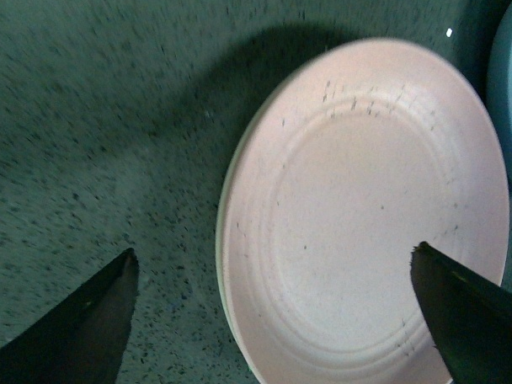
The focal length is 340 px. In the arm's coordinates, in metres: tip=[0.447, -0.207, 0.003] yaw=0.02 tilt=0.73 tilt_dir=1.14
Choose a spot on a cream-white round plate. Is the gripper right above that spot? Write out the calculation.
Cream-white round plate: pixel (223, 232)
Where the gripper would land: (214, 246)
Error right in the picture: about 0.003 m
Error up in the picture: about 0.006 m
Picture right, in the arm's axes = (cos(yaw), sin(yaw)) = (cos(0.02), sin(0.02)) = (1.000, 0.020)
Picture up, in the arm's axes = (-sin(yaw), cos(yaw)) = (-0.020, 1.000)
Move = error right * picture right + error up * picture up = 0.003 * (1.000, 0.020) + 0.006 * (-0.020, 1.000) = (0.003, 0.006) m
New position = tip + move = (0.447, -0.207) + (0.003, 0.006) = (0.450, -0.201) m
Distance to move = sqrt(0.003^2 + 0.006^2) = 0.007 m
Lined up (within 0.02 m)? 0.007 < 0.02, so yes
